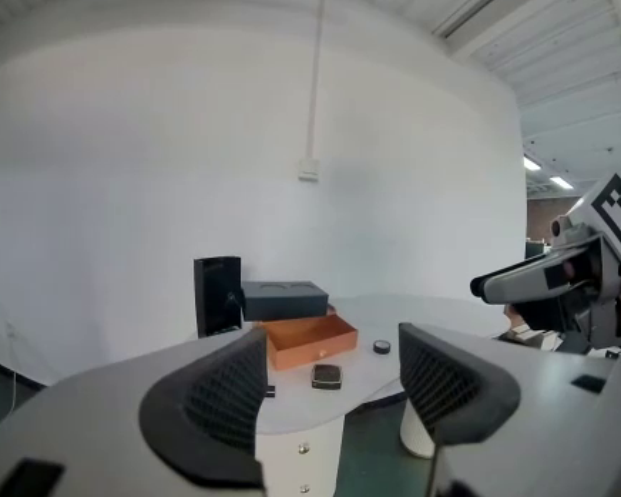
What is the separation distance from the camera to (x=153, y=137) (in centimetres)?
73.6

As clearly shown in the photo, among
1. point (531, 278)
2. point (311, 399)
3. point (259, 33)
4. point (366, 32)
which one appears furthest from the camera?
point (366, 32)

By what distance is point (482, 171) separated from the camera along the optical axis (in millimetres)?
1140

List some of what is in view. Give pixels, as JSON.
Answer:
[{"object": "box", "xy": [308, 341]}]

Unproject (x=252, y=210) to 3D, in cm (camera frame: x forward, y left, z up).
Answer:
(86.6, 23.9, 15.5)

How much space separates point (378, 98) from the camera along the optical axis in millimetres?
922

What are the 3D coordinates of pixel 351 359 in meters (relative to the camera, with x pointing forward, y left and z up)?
(0.531, -0.100, -0.293)

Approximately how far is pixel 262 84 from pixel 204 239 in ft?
2.39

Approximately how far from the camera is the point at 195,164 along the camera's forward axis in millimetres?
793

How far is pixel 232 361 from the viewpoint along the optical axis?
0.07 metres

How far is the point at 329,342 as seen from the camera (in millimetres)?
535

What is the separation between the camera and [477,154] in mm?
1118

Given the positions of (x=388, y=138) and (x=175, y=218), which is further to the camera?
(x=388, y=138)

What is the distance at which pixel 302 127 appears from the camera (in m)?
0.86

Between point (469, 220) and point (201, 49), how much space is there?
177.4 centimetres

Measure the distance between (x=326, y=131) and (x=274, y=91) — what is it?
0.31 m

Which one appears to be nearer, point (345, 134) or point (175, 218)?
point (175, 218)

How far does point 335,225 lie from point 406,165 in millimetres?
512
